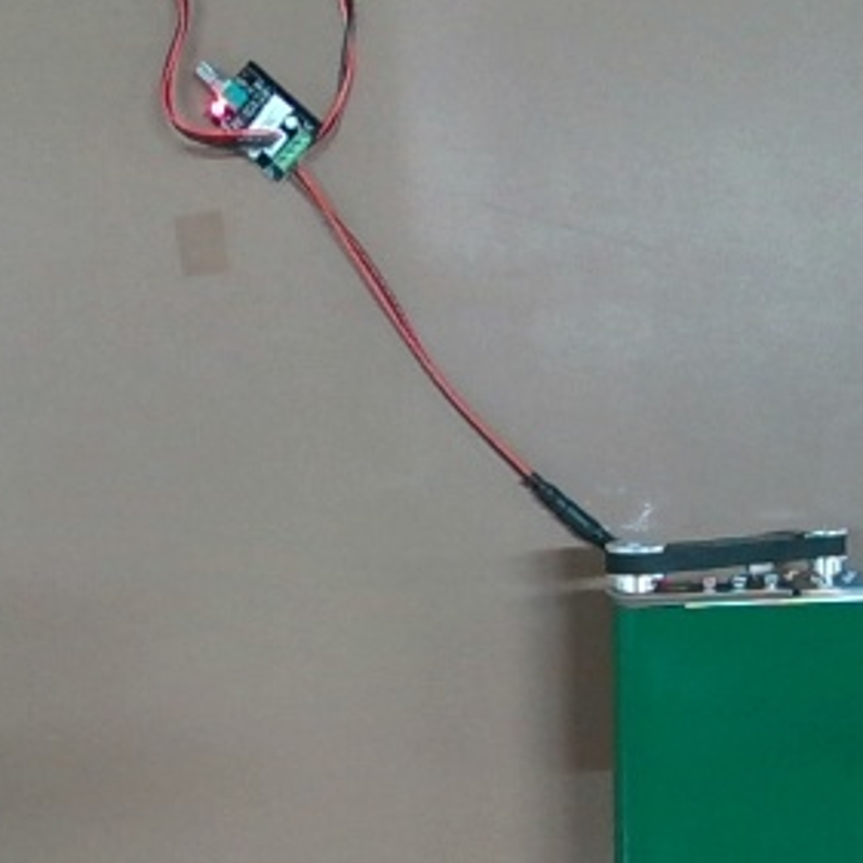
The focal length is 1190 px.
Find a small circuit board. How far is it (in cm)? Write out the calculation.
Position in the image: (247, 105)
Endpoints: (209, 66), (300, 157)
Size in the image = √((300 − 209)² + (157 − 66)²) = 129 px
Actual size ≈ 6.2 cm
Distance = focal length × actual size ÷ size in the image = 1190 × 6.2 ÷ 129 = 57.2 cm
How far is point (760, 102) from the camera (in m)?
0.578
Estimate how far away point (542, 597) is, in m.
0.609
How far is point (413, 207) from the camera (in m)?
0.584
